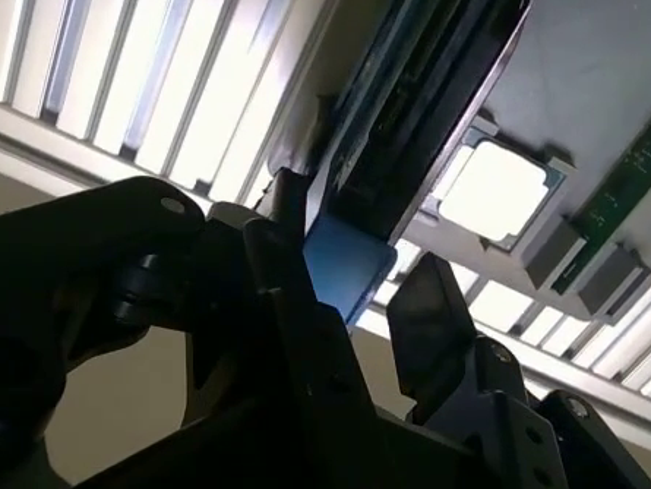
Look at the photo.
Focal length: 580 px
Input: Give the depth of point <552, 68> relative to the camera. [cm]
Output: ~26.1 cm
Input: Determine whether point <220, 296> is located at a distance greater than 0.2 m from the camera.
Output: no
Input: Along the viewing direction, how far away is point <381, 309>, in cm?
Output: ~34.0 cm
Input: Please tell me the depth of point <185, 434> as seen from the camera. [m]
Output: ~0.075 m
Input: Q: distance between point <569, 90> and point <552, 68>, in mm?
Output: ~14 mm
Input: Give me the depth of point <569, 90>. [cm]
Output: ~26.5 cm
